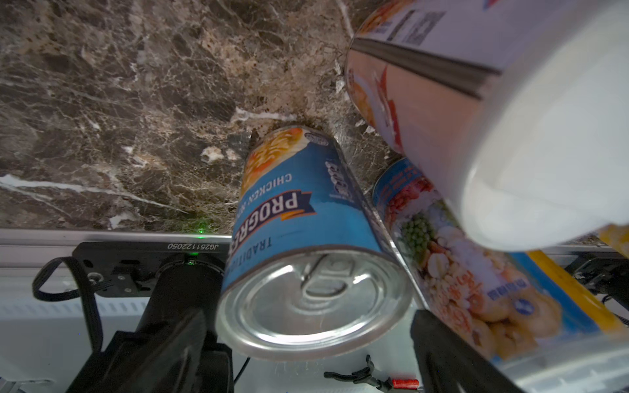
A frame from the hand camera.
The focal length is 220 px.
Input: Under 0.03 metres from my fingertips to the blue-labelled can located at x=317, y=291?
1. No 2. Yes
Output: 2
